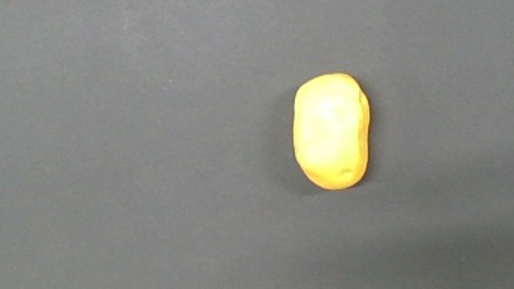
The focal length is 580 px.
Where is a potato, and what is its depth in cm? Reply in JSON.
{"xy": [332, 108], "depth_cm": 45.2}
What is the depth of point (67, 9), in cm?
48.9
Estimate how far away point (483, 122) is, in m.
0.487
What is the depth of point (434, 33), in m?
0.481
